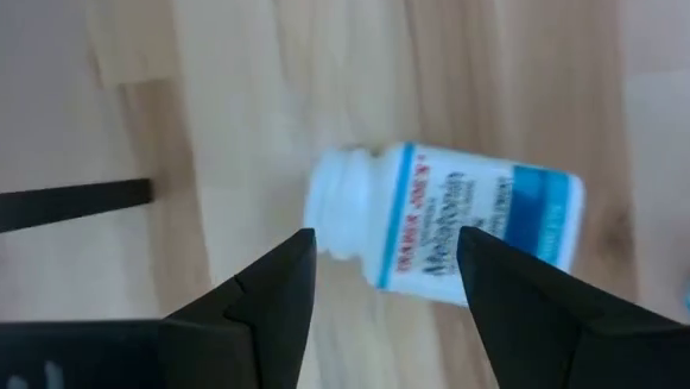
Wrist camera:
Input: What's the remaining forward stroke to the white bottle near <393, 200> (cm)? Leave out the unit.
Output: 2.4
